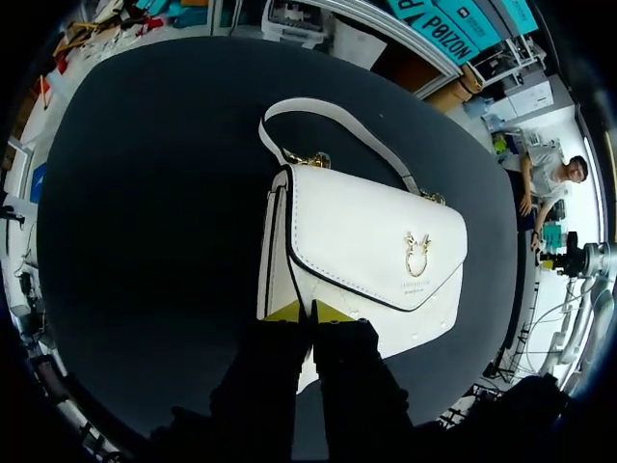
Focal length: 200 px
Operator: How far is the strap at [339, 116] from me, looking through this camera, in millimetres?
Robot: Maybe 178 millimetres.
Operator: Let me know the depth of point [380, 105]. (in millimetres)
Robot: Point [380, 105] sits about 214 millimetres away.
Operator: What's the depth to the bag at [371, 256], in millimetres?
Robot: Around 121 millimetres.
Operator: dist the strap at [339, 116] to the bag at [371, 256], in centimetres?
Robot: Somewhere around 14.0 centimetres.
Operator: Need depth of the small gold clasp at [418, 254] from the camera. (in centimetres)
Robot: Somewhere near 13.6 centimetres.
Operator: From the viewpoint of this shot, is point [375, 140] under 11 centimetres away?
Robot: No.
